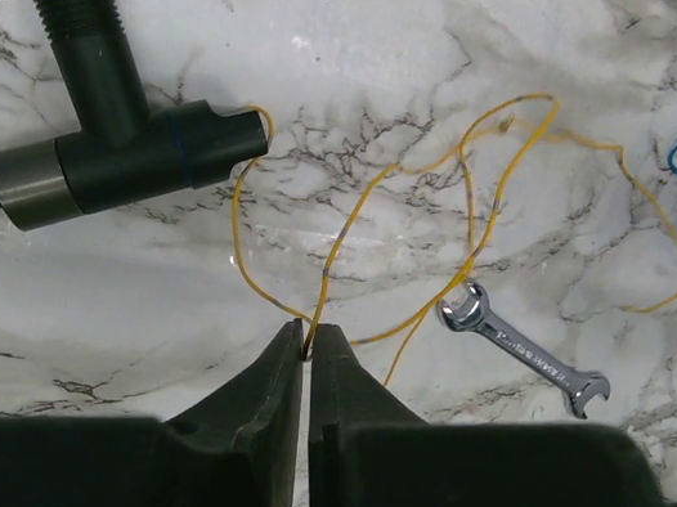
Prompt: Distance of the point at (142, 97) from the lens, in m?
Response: Maybe 0.145 m.

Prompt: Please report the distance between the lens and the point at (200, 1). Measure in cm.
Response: Maybe 15.7 cm.

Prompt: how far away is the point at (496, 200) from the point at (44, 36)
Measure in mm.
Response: About 178 mm apart.

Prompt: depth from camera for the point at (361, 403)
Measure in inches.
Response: Close to 3.3 in.

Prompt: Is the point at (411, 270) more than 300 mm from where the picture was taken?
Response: no

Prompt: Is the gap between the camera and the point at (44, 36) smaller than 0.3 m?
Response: yes

